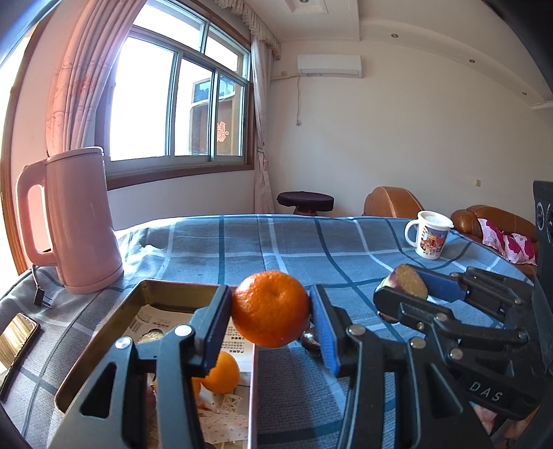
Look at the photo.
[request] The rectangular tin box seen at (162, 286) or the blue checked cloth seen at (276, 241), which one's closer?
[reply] The rectangular tin box.
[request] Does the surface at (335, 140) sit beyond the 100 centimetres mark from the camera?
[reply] Yes.
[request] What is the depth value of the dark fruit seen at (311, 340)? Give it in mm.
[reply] About 183 millimetres.
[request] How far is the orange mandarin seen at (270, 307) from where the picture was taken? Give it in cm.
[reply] About 10.6 centimetres.
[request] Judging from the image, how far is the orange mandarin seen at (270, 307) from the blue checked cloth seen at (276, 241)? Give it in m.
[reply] About 0.323 metres.
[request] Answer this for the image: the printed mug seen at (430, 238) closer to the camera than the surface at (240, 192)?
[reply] Yes.
